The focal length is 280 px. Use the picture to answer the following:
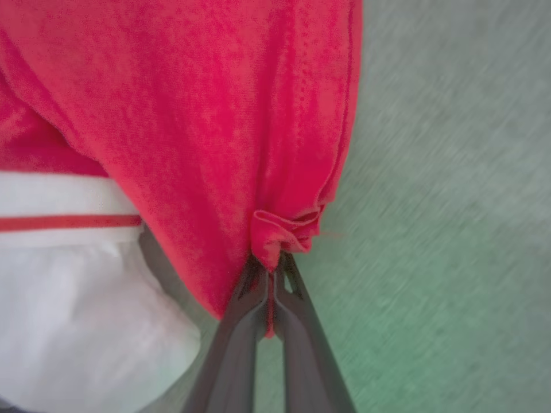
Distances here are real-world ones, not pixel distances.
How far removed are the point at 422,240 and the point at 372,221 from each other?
2.3 cm

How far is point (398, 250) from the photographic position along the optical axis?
0.120 meters

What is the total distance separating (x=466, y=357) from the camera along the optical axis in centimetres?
13.1

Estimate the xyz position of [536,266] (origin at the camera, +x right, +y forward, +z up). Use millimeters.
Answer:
(116, 125, -27)

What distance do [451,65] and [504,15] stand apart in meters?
0.030

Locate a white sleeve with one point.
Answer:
(15,310)

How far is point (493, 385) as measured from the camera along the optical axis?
13.4 centimetres

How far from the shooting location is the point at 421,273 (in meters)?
0.123

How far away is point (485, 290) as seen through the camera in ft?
0.412

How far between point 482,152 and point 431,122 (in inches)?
1.00

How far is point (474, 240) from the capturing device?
0.121 meters

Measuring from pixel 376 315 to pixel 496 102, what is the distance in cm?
10.1

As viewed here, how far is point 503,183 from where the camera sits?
118 millimetres

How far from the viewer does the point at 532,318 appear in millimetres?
129

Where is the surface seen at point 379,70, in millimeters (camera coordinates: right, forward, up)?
(40, 108, 52)
